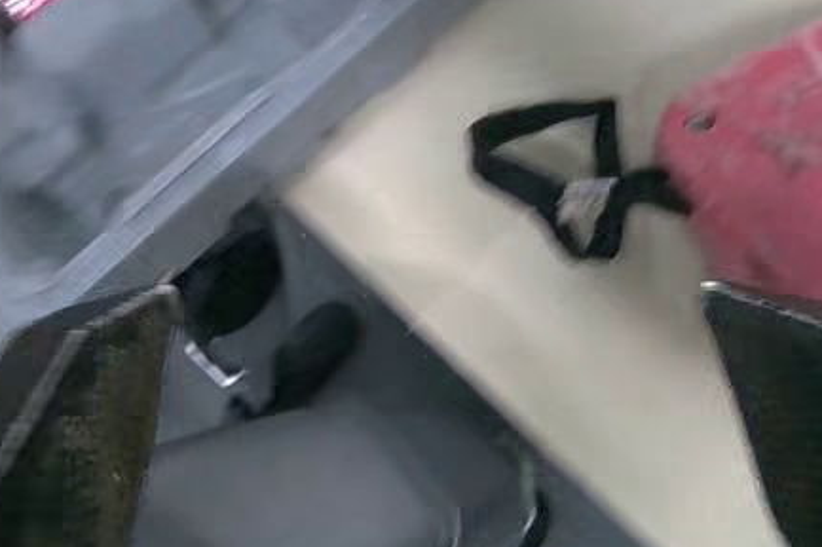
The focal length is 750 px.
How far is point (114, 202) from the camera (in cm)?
15.1
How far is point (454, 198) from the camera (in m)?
0.147
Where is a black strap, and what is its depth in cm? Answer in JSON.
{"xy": [642, 187], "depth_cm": 13.7}
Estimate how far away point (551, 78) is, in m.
0.151
